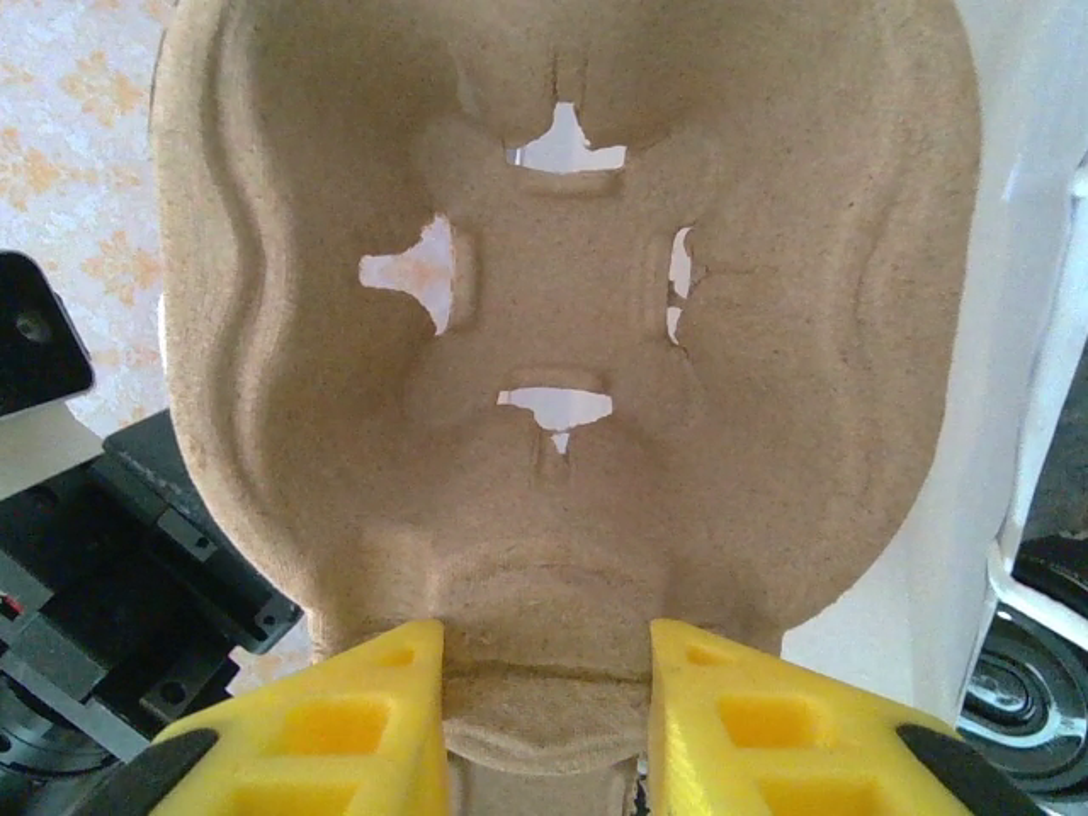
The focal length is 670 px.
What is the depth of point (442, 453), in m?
0.115
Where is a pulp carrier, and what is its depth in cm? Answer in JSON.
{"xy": [561, 340], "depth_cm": 12.5}
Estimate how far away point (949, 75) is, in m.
0.079
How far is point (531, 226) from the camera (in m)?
0.121
